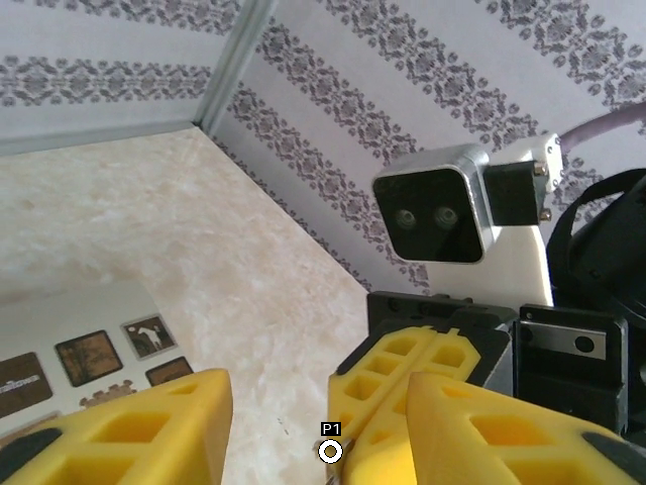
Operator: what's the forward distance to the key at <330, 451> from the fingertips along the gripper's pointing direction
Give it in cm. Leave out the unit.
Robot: 0.7
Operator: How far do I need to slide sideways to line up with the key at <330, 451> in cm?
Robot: right: 0.3
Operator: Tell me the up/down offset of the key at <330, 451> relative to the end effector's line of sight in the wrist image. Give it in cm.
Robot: down: 3.1
